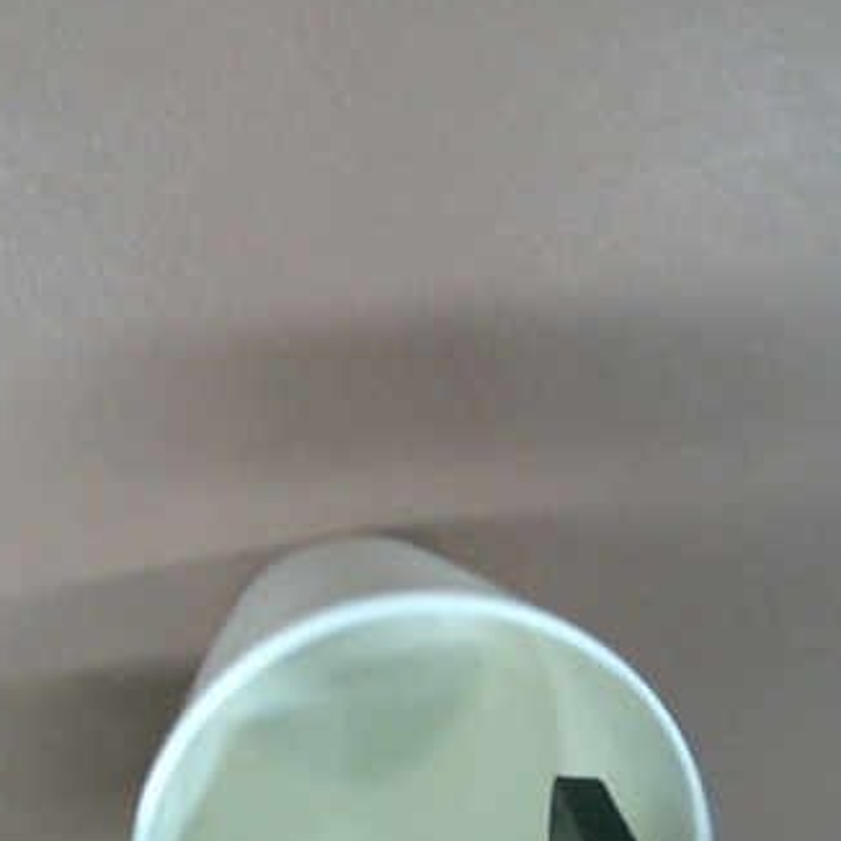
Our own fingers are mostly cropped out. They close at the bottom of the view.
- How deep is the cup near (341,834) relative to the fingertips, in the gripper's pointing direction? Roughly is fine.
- around 3 centimeters
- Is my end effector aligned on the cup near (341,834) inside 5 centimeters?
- yes
